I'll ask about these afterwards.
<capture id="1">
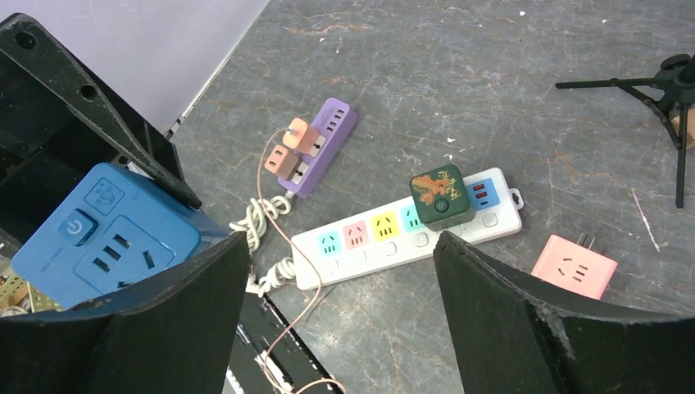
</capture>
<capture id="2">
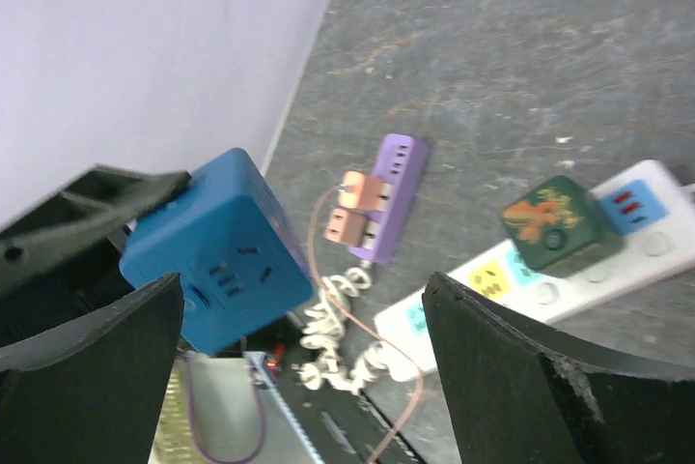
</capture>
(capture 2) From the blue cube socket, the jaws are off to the right as seen in the photo.
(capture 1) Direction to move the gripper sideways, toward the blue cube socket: left.
